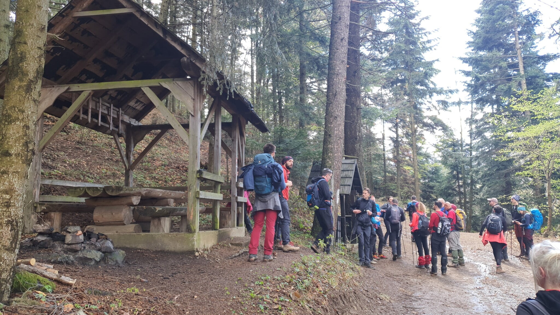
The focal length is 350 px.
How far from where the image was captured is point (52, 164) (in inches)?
459

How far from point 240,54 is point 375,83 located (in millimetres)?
12357

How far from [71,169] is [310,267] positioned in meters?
9.85

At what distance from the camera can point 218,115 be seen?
8.58 meters

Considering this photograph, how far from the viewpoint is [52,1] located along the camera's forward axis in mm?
14250

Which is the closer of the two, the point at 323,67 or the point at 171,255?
the point at 171,255

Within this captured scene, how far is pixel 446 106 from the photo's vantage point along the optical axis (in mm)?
28453

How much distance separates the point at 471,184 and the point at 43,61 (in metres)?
30.1

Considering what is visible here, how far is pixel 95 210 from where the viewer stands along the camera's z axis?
7.12 meters

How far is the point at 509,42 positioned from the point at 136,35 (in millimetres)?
27570

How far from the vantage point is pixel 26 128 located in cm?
331

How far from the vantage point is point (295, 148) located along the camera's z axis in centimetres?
1267

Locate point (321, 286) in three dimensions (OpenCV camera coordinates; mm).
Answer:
(684, 2139, 5766)

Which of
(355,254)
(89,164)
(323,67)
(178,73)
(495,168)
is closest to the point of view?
(178,73)

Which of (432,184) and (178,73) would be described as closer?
(178,73)

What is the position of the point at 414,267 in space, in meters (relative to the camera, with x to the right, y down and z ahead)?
(4.04, 3.29, 10.48)

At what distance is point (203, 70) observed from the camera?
7035 millimetres

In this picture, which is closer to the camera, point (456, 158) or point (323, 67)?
point (323, 67)

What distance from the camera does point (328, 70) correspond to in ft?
34.5

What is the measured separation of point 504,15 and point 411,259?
22.5m

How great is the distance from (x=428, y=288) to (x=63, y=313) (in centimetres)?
764

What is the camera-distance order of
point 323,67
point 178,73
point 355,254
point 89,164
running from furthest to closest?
point 323,67
point 89,164
point 355,254
point 178,73

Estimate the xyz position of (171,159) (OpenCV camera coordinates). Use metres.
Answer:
(-5.35, 0.11, 17.23)
